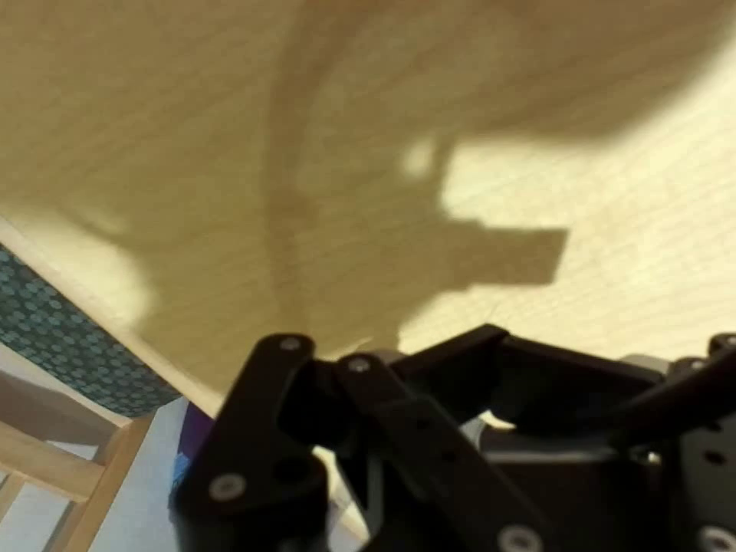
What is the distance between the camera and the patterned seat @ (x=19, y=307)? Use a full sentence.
In this image, the depth of the patterned seat @ (x=19, y=307) is roughly 716mm.
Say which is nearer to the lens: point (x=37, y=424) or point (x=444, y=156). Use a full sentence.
Between point (x=37, y=424) and point (x=444, y=156), the one closer to the camera is point (x=444, y=156).
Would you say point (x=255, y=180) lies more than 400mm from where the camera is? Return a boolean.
false
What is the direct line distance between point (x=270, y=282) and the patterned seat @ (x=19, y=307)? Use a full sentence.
The direct distance between point (x=270, y=282) and the patterned seat @ (x=19, y=307) works out to 605mm.
